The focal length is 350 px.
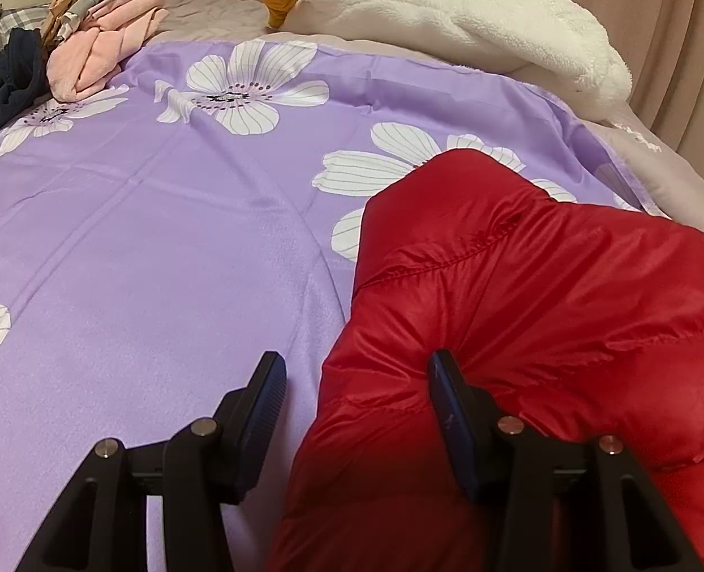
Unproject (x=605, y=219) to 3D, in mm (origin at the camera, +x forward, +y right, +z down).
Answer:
(89, 82, -21)

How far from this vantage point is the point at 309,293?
162 mm

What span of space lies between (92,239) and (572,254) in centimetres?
24.6

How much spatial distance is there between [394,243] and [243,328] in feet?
0.247

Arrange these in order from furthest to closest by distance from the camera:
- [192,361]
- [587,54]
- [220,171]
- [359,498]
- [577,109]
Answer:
[577,109]
[587,54]
[220,171]
[192,361]
[359,498]

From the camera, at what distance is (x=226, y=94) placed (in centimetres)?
36.6

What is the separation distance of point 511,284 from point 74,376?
18.0cm

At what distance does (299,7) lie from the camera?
16.79 inches

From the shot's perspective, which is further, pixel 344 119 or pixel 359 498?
pixel 344 119

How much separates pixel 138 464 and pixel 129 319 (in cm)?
9.9

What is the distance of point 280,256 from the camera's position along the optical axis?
0.177 m

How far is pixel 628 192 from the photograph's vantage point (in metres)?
0.288

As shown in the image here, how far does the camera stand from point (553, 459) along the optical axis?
0.063m

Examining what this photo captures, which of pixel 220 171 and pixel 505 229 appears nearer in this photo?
pixel 505 229

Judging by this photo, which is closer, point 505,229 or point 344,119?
point 505,229

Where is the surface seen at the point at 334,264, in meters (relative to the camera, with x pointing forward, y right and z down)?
(0.181, -0.009, -0.011)

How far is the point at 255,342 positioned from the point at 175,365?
3.7 centimetres

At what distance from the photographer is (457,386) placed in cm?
8.8

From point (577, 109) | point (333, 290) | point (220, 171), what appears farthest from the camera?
point (577, 109)

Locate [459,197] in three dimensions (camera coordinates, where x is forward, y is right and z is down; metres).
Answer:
(0.126, 0.041, -0.034)

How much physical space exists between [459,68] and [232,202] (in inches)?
11.99

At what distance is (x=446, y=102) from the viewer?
33.1 centimetres

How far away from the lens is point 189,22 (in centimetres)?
58.2
